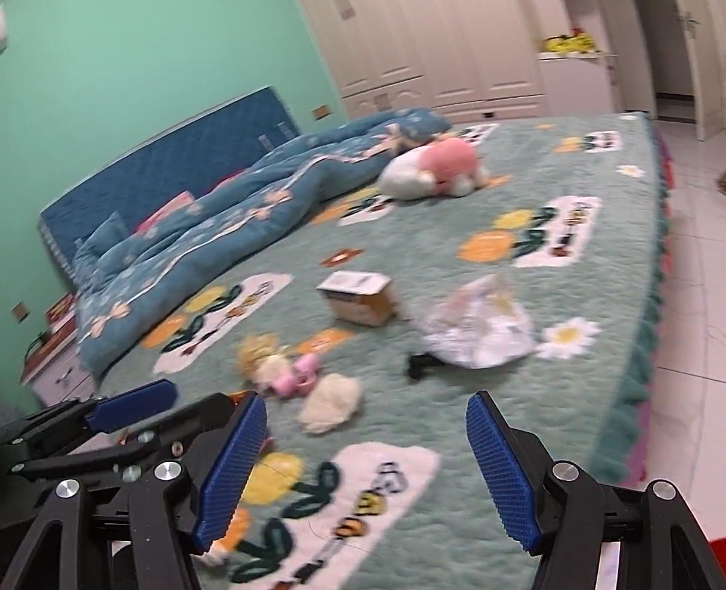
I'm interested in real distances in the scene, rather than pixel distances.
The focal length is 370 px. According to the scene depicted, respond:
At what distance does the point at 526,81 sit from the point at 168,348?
7.336 feet

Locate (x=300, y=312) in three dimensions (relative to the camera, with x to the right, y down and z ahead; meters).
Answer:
(-0.109, 0.030, 0.637)

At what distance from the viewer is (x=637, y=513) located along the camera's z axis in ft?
0.191

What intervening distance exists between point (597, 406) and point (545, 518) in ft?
0.893

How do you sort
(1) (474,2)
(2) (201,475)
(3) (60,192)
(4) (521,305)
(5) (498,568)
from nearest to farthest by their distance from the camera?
(2) (201,475) → (5) (498,568) → (4) (521,305) → (3) (60,192) → (1) (474,2)

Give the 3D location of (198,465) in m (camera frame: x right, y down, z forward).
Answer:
(-0.041, 0.042, 0.078)

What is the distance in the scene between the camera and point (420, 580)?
20.6cm

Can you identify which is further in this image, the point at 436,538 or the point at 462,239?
the point at 462,239

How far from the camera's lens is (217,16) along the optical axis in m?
1.870

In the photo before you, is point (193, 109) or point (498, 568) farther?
point (193, 109)

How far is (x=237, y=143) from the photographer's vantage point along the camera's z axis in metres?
2.141

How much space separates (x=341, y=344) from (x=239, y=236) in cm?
60.0

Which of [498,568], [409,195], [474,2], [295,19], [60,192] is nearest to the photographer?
[498,568]

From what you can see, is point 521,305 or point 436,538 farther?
point 521,305

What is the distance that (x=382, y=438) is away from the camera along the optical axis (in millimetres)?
351

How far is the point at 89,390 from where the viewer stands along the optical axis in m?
1.413

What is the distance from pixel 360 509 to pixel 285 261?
661 mm

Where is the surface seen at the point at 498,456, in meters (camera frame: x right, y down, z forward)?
(0.037, 0.043, 0.088)

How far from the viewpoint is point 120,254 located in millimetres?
1160

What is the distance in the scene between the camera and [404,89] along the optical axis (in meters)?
2.341

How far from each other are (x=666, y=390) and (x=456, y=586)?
890 millimetres

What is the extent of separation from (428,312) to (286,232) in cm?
67.5

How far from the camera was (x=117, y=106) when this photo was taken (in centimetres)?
160.5
